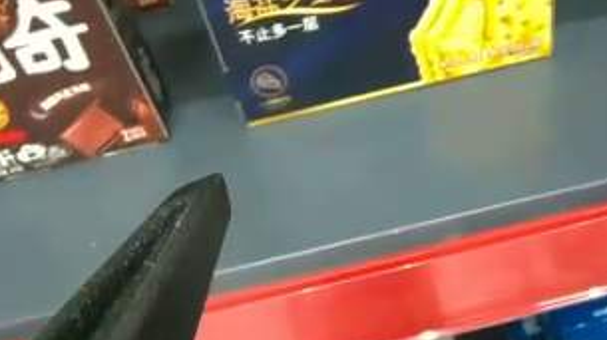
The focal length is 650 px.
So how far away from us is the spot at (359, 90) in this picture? Its depth is about 32.4 cm.
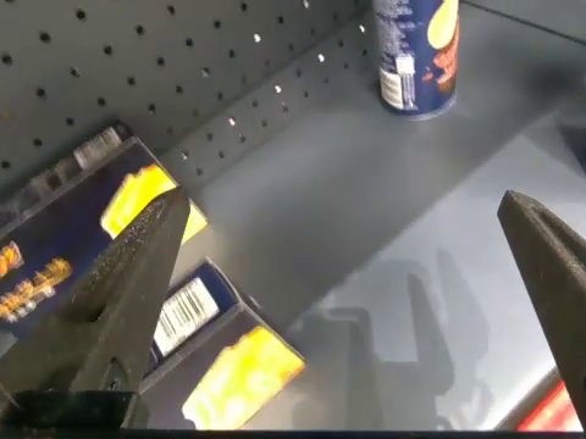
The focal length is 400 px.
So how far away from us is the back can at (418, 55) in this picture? Its depth is about 30.2 cm.
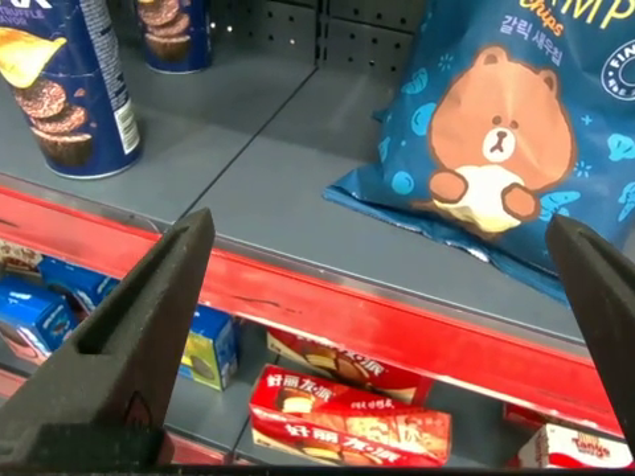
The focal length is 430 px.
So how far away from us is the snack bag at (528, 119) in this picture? Its depth is about 20.8 cm.
